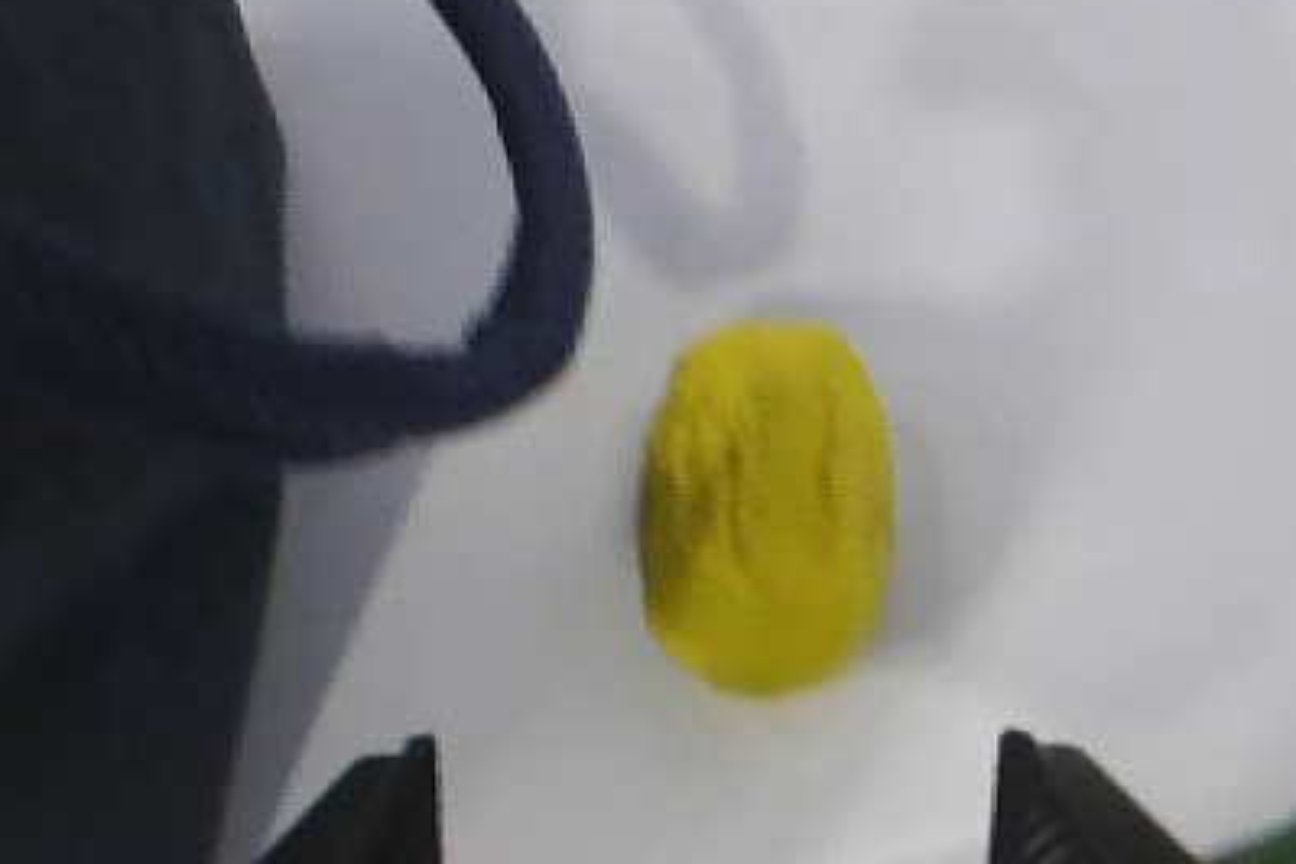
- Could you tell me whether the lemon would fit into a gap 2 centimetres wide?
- no
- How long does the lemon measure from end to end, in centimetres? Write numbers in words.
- seven centimetres
